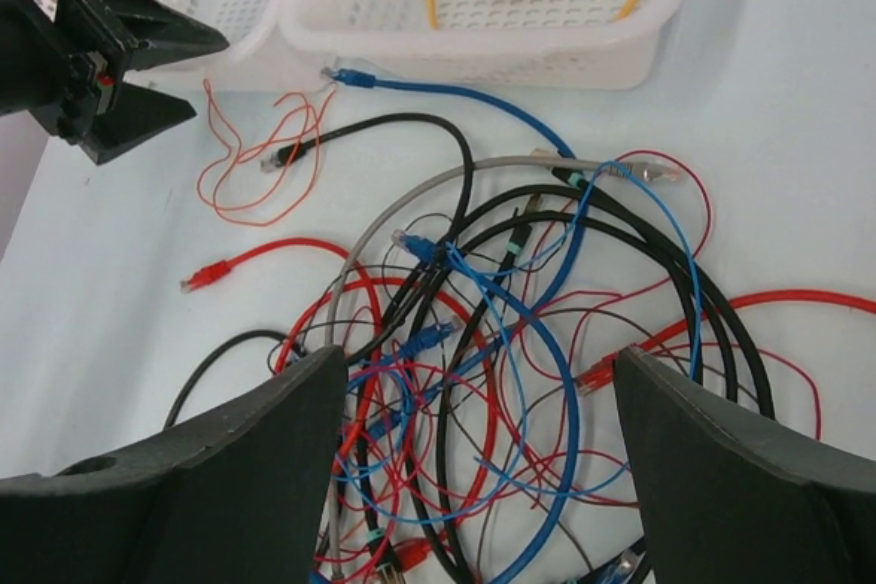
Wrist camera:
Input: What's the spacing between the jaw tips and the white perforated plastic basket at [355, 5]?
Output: About 36.2 cm.
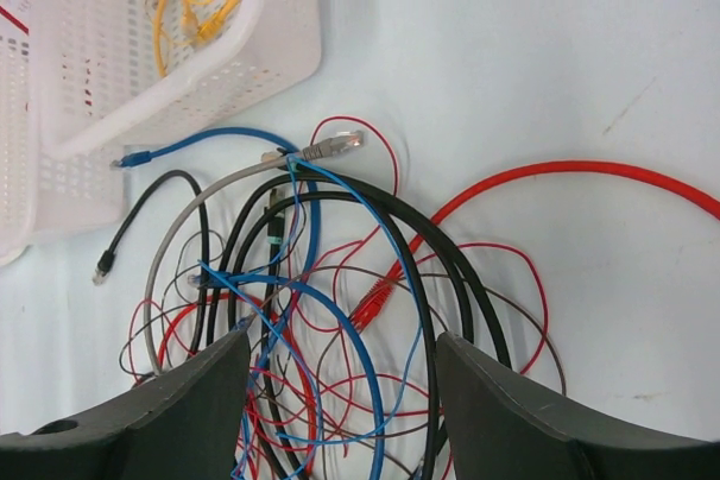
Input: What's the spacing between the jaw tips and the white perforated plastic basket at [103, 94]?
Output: About 39.7 cm.
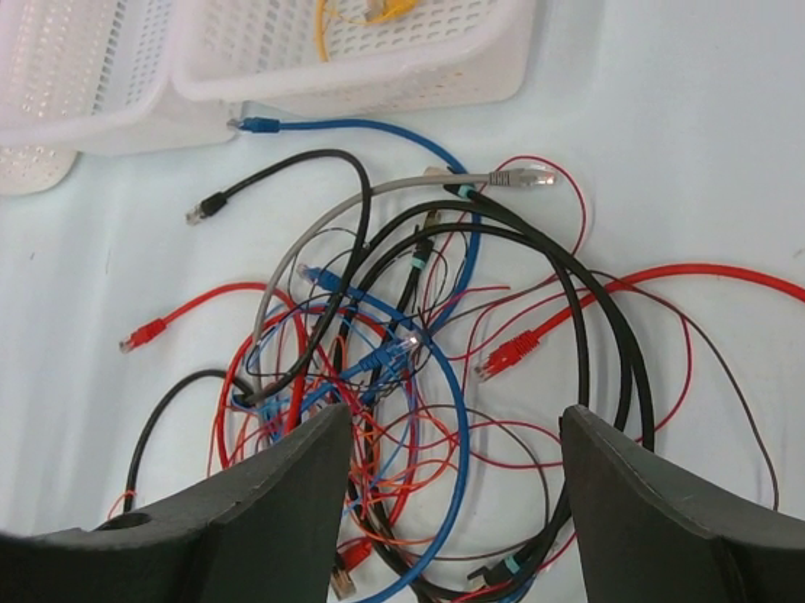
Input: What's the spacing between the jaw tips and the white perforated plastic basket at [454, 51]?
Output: About 22.1 cm.
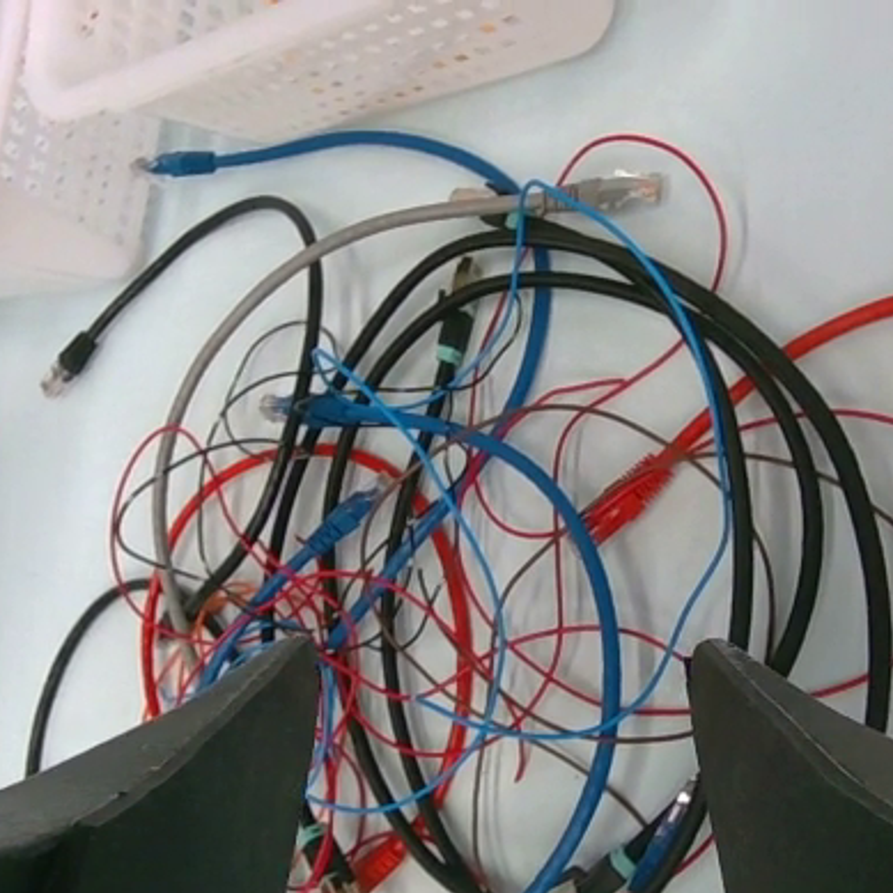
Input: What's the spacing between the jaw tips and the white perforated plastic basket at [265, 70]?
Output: About 27.9 cm.
